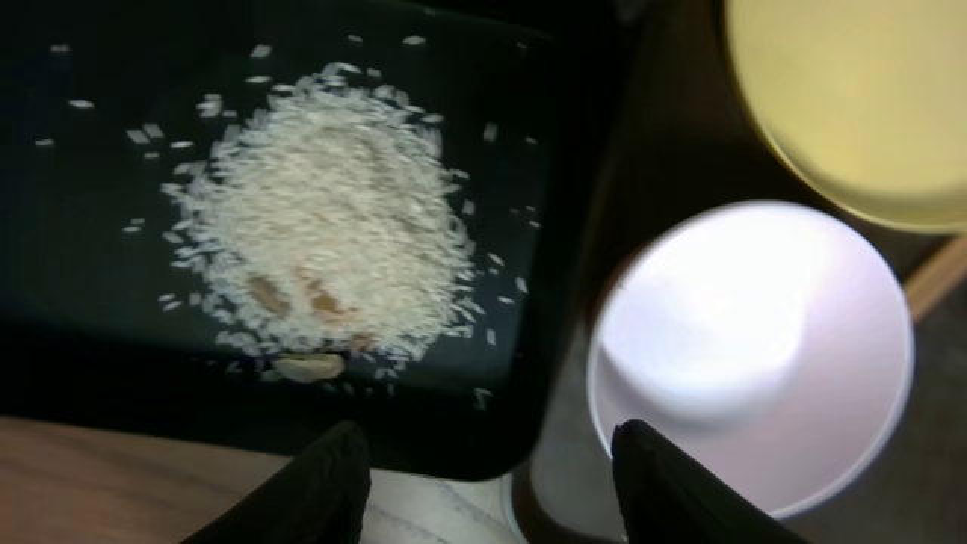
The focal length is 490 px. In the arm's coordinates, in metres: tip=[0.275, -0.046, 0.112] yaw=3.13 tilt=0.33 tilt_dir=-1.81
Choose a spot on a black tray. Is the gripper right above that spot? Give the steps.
Black tray: at (115, 364)
Going straight down, the gripper lands at: (463, 314)
Error right in the picture ~ -0.150 m
Error up in the picture ~ -0.022 m
Picture right, in the arm's axes = (cos(yaw), sin(yaw)) = (cos(3.13), sin(3.13)) = (-1.000, 0.012)
Picture up, in the arm's axes = (-sin(yaw), cos(yaw)) = (-0.012, -1.000)
Move = error right * picture right + error up * picture up = -0.150 * (-1.000, 0.012) + (-0.022) * (-0.012, -1.000) = (0.150, 0.020) m
Target = tip + move = (0.275, -0.046) + (0.150, 0.020) = (0.425, -0.026) m
Distance to move = sqrt(0.150**2 + 0.020**2) = 0.151 m
Lined up (within 0.02 m)? 0.151 >= 0.02, so no
